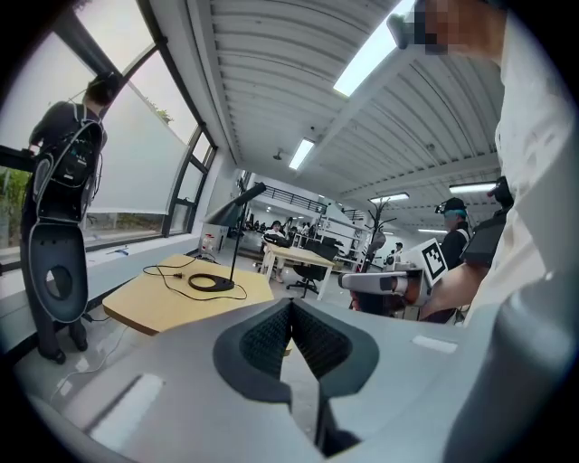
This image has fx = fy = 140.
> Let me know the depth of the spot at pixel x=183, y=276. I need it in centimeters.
About 53.0 cm.
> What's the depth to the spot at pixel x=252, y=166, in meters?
Its depth is about 4.094 m.
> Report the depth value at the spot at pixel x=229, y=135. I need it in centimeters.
Approximately 244.8 cm.
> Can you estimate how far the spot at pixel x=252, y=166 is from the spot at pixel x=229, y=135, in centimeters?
Roughly 165.0 cm.
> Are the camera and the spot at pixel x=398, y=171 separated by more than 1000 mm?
yes
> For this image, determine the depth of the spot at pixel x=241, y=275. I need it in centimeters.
The depth is 79.8 cm.
